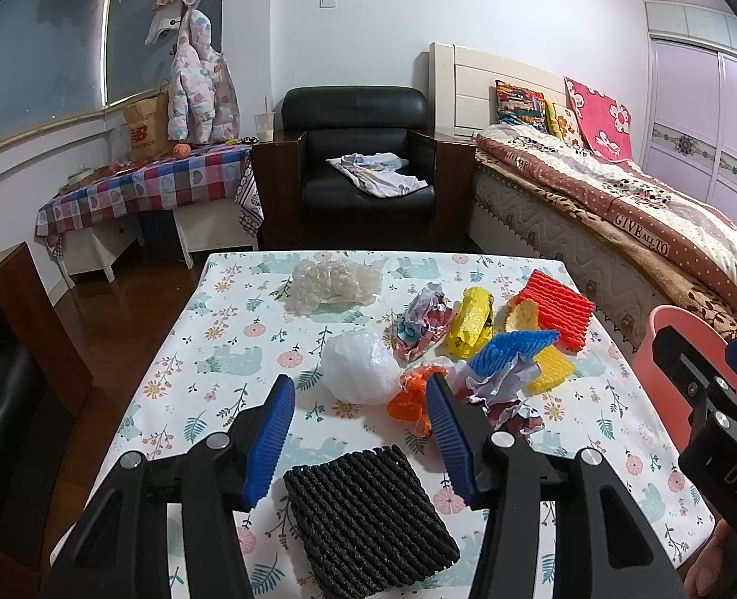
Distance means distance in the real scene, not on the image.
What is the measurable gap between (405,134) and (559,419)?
1633 mm

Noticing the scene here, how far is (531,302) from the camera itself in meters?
0.290

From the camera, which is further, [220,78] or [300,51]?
[300,51]

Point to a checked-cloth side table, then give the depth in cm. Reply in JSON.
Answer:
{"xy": [152, 186], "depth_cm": 103.2}

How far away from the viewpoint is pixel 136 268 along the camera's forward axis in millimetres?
1379

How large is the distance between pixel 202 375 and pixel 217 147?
4.471ft

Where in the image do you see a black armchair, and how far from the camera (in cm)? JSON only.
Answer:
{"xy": [364, 205], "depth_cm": 118.0}

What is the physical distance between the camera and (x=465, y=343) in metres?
0.276

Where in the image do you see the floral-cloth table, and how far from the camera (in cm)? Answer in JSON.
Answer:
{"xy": [223, 364], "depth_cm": 26.8}

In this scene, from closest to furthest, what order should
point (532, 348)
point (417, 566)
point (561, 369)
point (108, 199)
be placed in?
point (417, 566) < point (532, 348) < point (561, 369) < point (108, 199)

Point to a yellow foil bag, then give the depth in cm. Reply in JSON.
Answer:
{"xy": [471, 320], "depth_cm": 29.1}

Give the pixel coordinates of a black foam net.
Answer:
(370, 522)

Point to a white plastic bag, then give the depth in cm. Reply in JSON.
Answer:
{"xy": [360, 364], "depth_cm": 21.8}

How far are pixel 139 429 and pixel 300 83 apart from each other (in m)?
1.868

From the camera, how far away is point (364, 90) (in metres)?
1.459

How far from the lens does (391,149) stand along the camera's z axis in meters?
1.509

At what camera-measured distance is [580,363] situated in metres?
0.271

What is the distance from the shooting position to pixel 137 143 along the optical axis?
111.7 centimetres

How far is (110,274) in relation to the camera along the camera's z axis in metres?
1.245

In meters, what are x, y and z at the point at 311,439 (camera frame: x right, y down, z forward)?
(-0.042, 0.104, 0.213)

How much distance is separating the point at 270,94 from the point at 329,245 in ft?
3.262

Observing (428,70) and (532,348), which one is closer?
(532,348)

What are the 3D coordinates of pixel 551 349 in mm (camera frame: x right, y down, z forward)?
(182, 49, 269)
